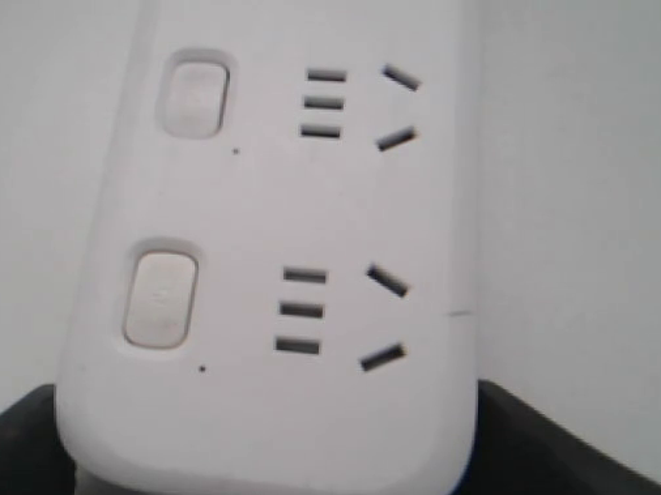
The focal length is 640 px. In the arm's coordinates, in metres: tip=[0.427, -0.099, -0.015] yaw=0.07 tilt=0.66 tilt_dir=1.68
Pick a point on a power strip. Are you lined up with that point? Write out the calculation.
Power strip: pixel (276, 261)
Where the gripper would land if it went straight down: (269, 455)
Gap right in the picture ≈ 0.002 m
Gap up in the picture ≈ 0.027 m
Picture right, in the arm's axes = (cos(yaw), sin(yaw)) = (cos(0.07), sin(0.07)) = (0.998, 0.070)
Picture up, in the arm's axes = (-sin(yaw), cos(yaw)) = (-0.070, 0.998)
Move = gap right * picture right + gap up * picture up = 0.002 * (0.998, 0.070) + 0.027 * (-0.070, 0.998) = (0.000, 0.027) m
Goal = tip + move = (0.427, -0.099) + (0.000, 0.027) = (0.427, -0.072) m
Length of the move = sqrt(0.000^2 + 0.027^2) = 0.027 m
Lined up (within 0.02 m)? 0.027 >= 0.02, so no
